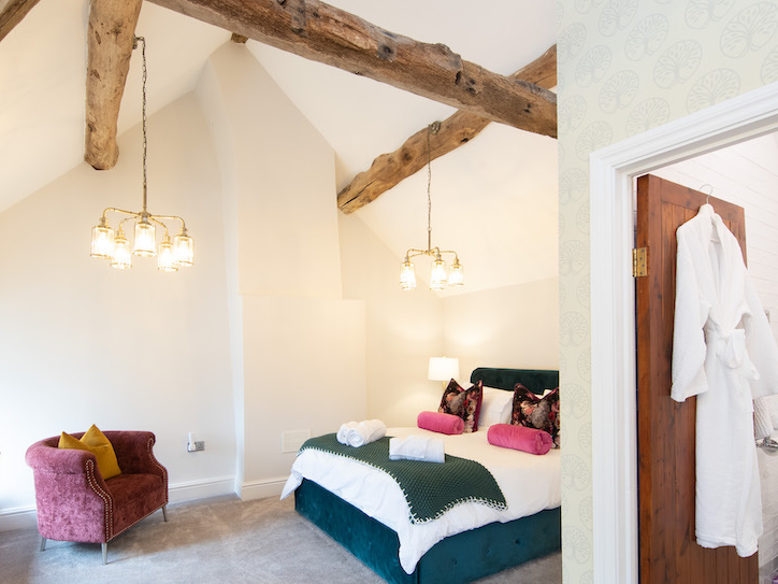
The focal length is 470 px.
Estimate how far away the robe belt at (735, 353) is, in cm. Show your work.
Opposite edges: (708, 320), (758, 379)
Actual size ≈ 27.3 cm
Apparent size = √((758 - 708)² + (379 - 320)²) = 77 px
Distance from the camera = focal length · actual size / apparent size = 470 · 27.3 / 77 = 166.6 cm
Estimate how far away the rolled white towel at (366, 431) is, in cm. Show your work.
Opposite edges: (339, 435), (386, 430)
Actual size ≈ 33.5 cm
Apparent size = √((386 - 339)² + (435 - 430)²) = 47 px
Distance from the camera = focal length · actual size / apparent size = 470 · 33.5 / 47 = 335.0 cm
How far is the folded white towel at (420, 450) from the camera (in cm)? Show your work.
Opposite edges: (389, 446), (444, 450)
Actual size ≈ 34.1 cm
Apparent size = √((444 - 389)² + (450 - 446)²) = 55 px
Distance from the camera = focal length · actual size / apparent size = 470 · 34.1 / 55 = 291.4 cm
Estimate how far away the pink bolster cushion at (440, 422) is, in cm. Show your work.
Opposite edges: (417, 419), (464, 427)
Actual size ≈ 41.1 cm
Apparent size = √((464 - 417)² + (427 - 419)²) = 48 px
Distance from the camera = focal length · actual size / apparent size = 470 · 41.1 / 48 = 402.4 cm
